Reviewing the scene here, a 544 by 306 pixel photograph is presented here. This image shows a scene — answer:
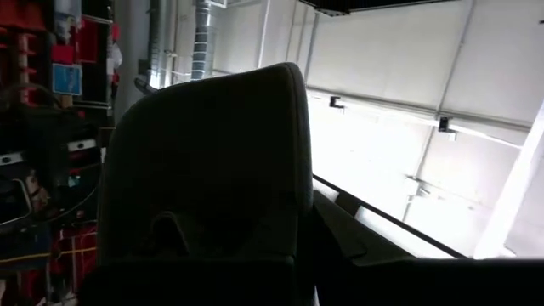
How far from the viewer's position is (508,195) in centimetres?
145.0

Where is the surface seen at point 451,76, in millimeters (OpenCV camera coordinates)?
(1233, -544, 1870)

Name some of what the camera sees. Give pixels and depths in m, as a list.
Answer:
- hat (205, 161): 0.151 m

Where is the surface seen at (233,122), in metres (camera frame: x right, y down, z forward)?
(-0.021, -0.017, 0.149)

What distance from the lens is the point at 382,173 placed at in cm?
222.0

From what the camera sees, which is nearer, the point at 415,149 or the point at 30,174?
the point at 30,174

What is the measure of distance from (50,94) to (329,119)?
7.090 feet

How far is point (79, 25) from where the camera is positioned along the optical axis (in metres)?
2.28

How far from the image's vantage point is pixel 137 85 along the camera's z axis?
4754 millimetres

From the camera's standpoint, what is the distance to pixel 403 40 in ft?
6.98

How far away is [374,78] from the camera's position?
2.29 meters

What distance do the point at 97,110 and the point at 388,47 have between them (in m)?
4.00

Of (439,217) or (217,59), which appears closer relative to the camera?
(439,217)

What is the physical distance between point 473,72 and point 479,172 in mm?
657

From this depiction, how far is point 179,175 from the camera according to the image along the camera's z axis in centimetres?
15.5

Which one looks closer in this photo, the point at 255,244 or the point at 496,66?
the point at 255,244

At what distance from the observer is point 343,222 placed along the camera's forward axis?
0.08m

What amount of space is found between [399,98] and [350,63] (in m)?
0.59
